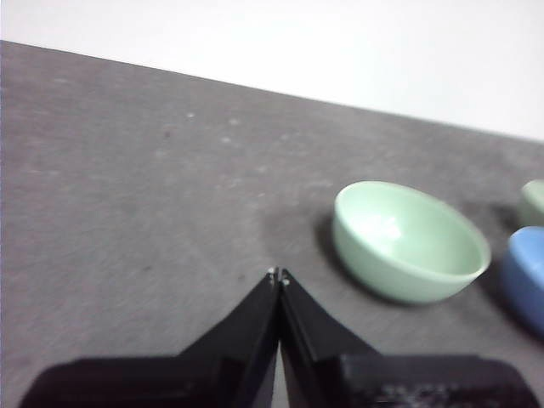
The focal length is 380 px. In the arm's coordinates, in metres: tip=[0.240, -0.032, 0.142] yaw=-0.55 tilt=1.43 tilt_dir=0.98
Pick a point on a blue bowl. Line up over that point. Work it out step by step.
Blue bowl: pixel (524, 276)
Where the gripper would land: below the picture
Offset right in the picture: about 0.241 m
Offset up in the picture: about 0.170 m
Picture right, in the arm's axes = (cos(yaw), sin(yaw)) = (cos(-0.55), sin(-0.55)) = (0.853, -0.523)
Picture up, in the arm's axes = (-sin(yaw), cos(yaw)) = (0.523, 0.853)
Move = offset right * picture right + offset up * picture up = 0.241 * (0.853, -0.523) + 0.170 * (0.523, 0.853) = (0.294, 0.019) m
New position = tip + move = (0.240, -0.032) + (0.294, 0.019) = (0.534, -0.013) m
Distance to move = sqrt(0.294^2 + 0.019^2) = 0.295 m
Lined up before moving (within 0.02 m)? 0.295 >= 0.02, so no
